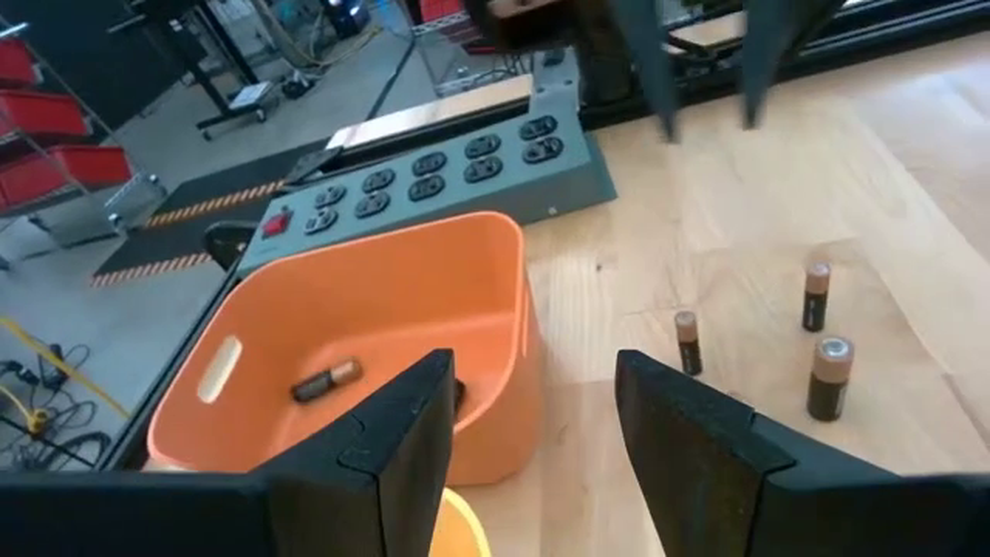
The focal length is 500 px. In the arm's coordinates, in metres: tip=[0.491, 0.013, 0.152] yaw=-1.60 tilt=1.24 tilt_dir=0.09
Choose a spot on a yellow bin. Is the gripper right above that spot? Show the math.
Yellow bin: pixel (449, 533)
Spot straight below the gripper: below the picture
Gap right in the picture ≈ -0.064 m
Gap up in the picture ≈ 0.012 m
Picture right, in the arm's axes = (cos(yaw), sin(yaw)) = (cos(-1.60), sin(-1.60)) = (-0.029, -1.000)
Picture up, in the arm's axes = (-sin(yaw), cos(yaw)) = (1.000, -0.029)
Move = gap right × picture right + gap up × picture up = -0.064 × (-0.029, -1.000) + 0.012 × (1.000, -0.029) = (0.014, 0.064) m
Target = tip + move = (0.491, 0.013) + (0.014, 0.064) = (0.505, 0.077) m
Distance to move = √(0.014² + 0.064²) = 0.066 m
Lined up (within 0.02 m)? 0.066 ≥ 0.02, so no
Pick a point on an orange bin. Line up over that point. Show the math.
Orange bin: pixel (379, 299)
Spot straight below the gripper: below the picture
Gap right in the picture ≈ -0.136 m
Gap up in the picture ≈ 0.186 m
Picture right, in the arm's axes = (cos(yaw), sin(yaw)) = (cos(-1.60), sin(-1.60)) = (-0.029, -1.000)
Picture up, in the arm's axes = (-sin(yaw), cos(yaw)) = (1.000, -0.029)
Move = gap right × picture right + gap up × picture up = -0.136 × (-0.029, -1.000) + 0.186 × (1.000, -0.029) = (0.190, 0.131) m
Target = tip + move = (0.491, 0.013) + (0.190, 0.131) = (0.681, 0.144) m
Distance to move = √(0.190² + 0.131²) = 0.231 m
Lined up already (within 0.02 m)? 0.231 ≥ 0.02, so no
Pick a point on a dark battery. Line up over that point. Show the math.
Dark battery: pixel (686, 319)
Spot straight below the gripper: below the picture
Gap right in the picture ≈ 0.047 m
Gap up in the picture ≈ 0.102 m
Picture right, in the arm's axes = (cos(yaw), sin(yaw)) = (cos(-1.60), sin(-1.60)) = (-0.029, -1.000)
Picture up, in the arm's axes = (-sin(yaw), cos(yaw)) = (1.000, -0.029)
Move = gap right × picture right + gap up × picture up = 0.047 × (-0.029, -1.000) + 0.102 × (1.000, -0.029) = (0.101, -0.050) m
Target = tip + move = (0.491, 0.013) + (0.101, -0.050) = (0.592, -0.037) m
Distance to move = √(0.101² + (-0.050)²) = 0.113 m
Lined up already (within 0.02 m)? 0.113 ≥ 0.02, so no
